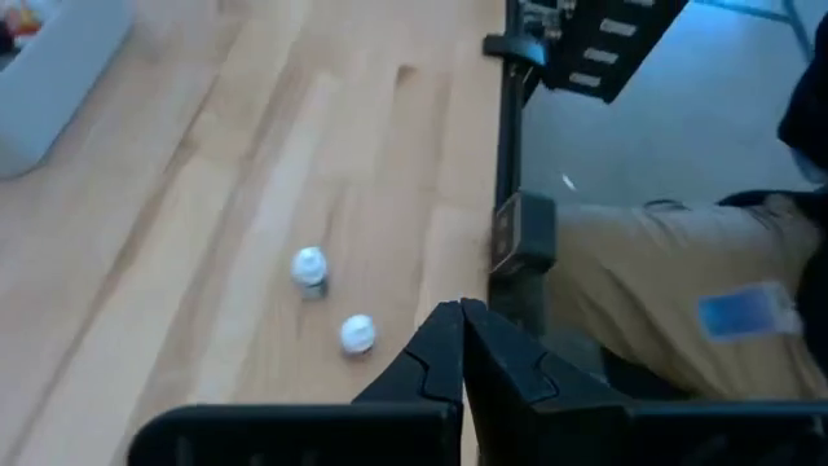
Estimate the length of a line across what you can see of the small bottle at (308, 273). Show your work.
Physical size ≈ 1.9 cm
Endpoints: (291, 273), (326, 273)
Size in the image = 326 − 291 = 35 px
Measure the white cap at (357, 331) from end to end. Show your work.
Physical size ≈ 2.0 cm
Endpoints: (357, 315), (357, 354)
Size in the image = 354 − 315 = 39 px
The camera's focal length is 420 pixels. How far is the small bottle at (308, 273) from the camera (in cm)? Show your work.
Distance from the camera = focal length × physical size / size in the image = 420 × 1.9 / 35 = 22.8 cm
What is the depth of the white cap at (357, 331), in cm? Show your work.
Distance from the camera = focal length × physical size / size in the image = 420 × 2.0 / 39 = 21.5 cm
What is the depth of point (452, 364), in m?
0.071
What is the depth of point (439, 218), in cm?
30.5
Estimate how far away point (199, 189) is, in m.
0.287
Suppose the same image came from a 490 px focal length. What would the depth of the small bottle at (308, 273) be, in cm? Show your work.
Distance from the camera = focal length × physical size / size in the image = 490 × 1.9 / 35 = 26.6 cm
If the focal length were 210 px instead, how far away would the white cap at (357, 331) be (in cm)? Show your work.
Distance from the camera = focal length × physical size / size in the image = 210 × 2.0 / 39 = 10.8 cm
